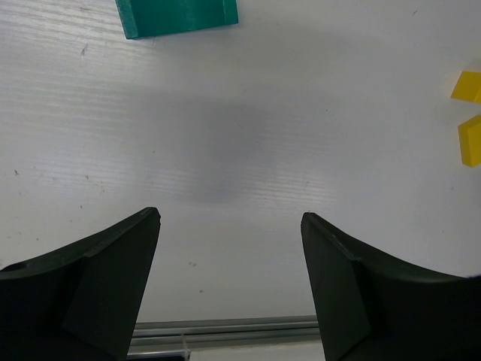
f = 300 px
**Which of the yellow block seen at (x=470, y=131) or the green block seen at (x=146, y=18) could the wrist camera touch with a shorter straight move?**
the green block

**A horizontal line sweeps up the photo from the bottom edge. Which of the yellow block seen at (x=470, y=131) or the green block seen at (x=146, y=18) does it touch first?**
the yellow block

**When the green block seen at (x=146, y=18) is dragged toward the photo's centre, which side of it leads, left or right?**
right

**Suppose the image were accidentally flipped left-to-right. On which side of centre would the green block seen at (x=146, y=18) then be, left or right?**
right

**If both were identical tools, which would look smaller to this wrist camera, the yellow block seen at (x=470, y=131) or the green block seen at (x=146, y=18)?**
the yellow block

